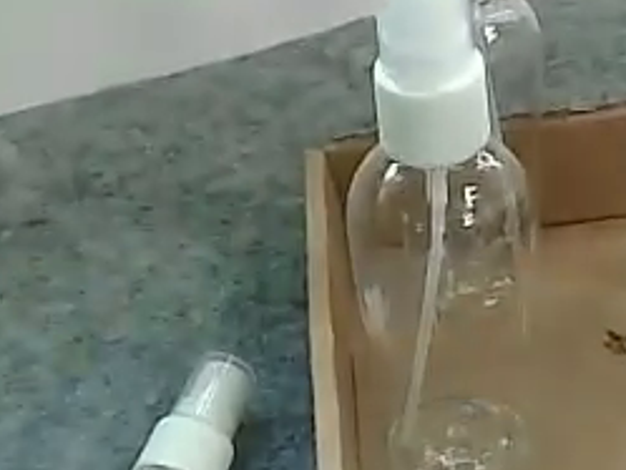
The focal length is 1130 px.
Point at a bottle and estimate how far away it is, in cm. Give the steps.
Position in the image: (441, 204)
Opposite edges: (348, 208), (531, 208)
Size in pixels = 531 - 348 = 183 px
Actual size ≈ 3.9 cm
Distance from the camera = focal length × actual size / size in pixels = 1130 × 3.9 / 183 = 24.1 cm
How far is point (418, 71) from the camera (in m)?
0.21
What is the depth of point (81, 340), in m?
0.34
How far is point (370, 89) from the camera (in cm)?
42.7
